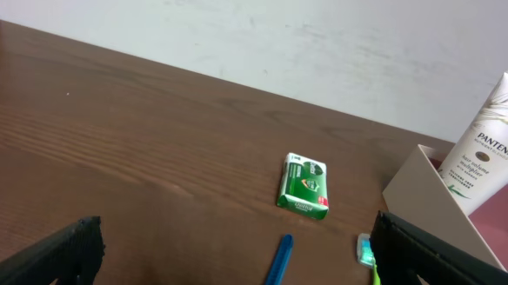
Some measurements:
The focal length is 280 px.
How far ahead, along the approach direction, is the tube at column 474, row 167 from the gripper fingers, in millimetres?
About 177mm.
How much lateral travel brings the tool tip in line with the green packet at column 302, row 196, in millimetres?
Right by 82mm.
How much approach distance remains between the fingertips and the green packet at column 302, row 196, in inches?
About 7.5in.
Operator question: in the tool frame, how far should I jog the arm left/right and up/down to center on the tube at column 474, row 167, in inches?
Right by 10.1in, down by 3.7in.
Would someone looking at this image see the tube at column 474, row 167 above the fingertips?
Yes.
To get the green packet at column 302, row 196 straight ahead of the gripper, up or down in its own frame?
Down.
